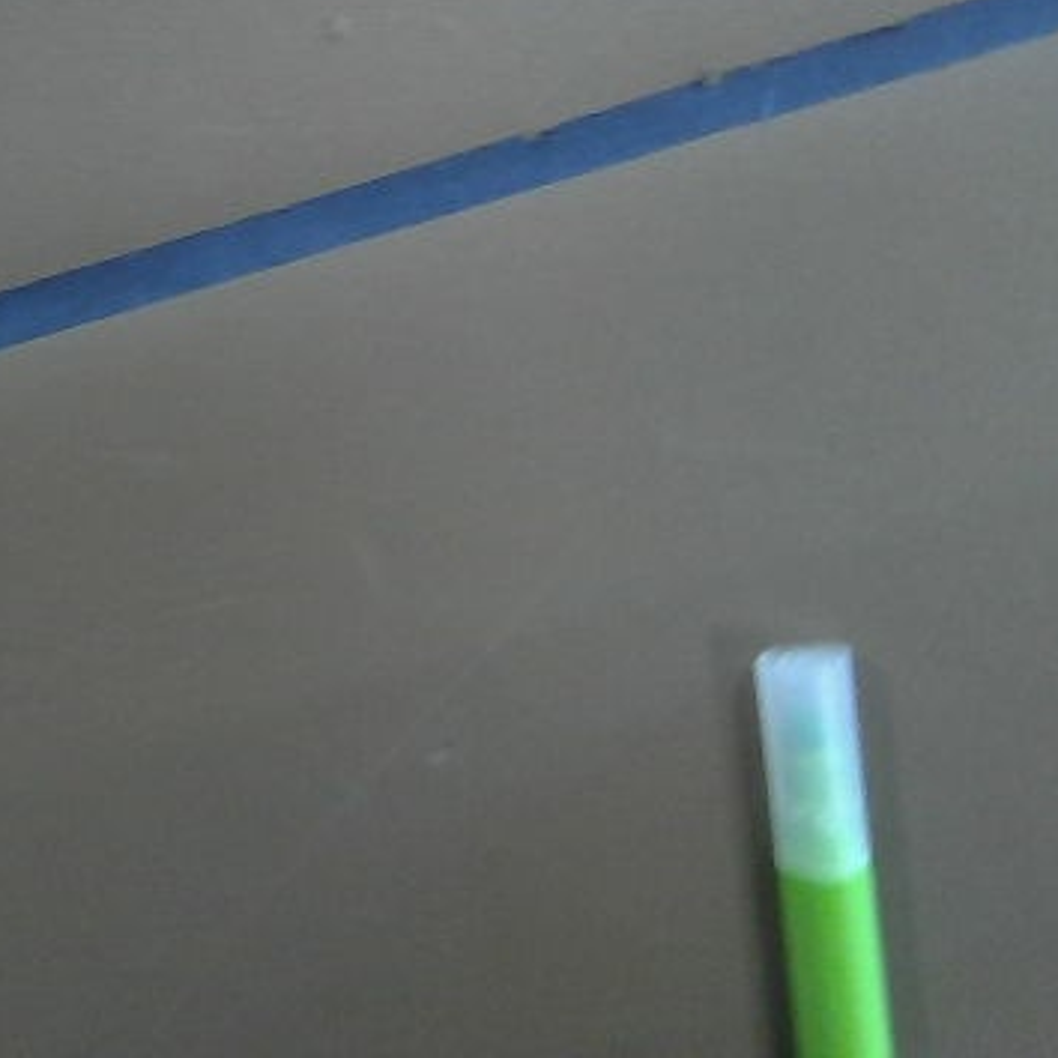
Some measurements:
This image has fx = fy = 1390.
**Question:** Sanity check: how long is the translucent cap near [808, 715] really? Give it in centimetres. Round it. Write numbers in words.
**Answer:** Four centimetres.

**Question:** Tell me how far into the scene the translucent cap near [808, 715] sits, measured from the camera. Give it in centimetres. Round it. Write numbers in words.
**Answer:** Twenty-five centimetres.

